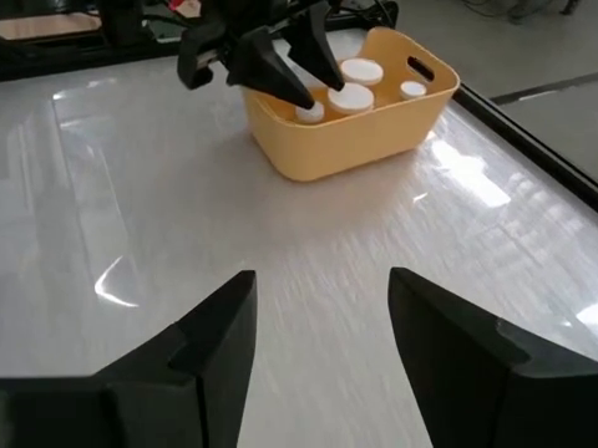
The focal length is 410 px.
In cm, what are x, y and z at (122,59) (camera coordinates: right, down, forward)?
(-23.4, -21.9, 53.1)

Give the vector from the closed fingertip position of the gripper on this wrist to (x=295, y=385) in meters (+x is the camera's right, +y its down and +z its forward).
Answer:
(-0.011, 0.090, 0.163)

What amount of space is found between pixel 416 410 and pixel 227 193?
242mm

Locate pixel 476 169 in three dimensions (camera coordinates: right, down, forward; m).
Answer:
(0.191, -0.058, 0.438)

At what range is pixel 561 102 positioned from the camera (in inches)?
86.67

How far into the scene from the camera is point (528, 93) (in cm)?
223.9

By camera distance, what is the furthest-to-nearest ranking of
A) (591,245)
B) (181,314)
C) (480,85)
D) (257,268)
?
(480,85) > (591,245) > (257,268) > (181,314)

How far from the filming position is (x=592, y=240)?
0.380 m

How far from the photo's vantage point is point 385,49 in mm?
466

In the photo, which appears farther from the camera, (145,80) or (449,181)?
(145,80)

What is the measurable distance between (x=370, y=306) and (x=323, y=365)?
62mm

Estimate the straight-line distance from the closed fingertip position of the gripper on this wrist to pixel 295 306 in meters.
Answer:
0.208

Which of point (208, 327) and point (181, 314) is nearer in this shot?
point (208, 327)

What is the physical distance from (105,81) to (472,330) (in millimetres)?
545

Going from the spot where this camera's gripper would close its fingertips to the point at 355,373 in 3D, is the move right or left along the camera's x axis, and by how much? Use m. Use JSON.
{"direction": "right", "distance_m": 0.030}

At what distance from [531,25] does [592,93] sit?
0.894 m

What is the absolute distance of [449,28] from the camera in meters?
2.747

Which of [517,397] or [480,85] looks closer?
[517,397]

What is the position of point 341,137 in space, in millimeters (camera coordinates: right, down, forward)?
(38, -77, 360)

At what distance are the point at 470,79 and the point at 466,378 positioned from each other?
2562 millimetres

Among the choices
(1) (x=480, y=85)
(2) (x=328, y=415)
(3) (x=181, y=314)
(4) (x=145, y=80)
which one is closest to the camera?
(2) (x=328, y=415)

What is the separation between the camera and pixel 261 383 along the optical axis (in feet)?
0.891

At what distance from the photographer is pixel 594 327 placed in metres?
0.318

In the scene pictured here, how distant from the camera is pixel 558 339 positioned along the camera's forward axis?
0.309 meters

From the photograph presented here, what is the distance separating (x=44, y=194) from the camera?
36.8 cm

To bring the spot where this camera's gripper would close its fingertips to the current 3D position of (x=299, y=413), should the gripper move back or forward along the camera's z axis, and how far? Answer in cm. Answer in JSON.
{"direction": "forward", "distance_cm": 15.1}

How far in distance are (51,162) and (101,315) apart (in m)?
0.194
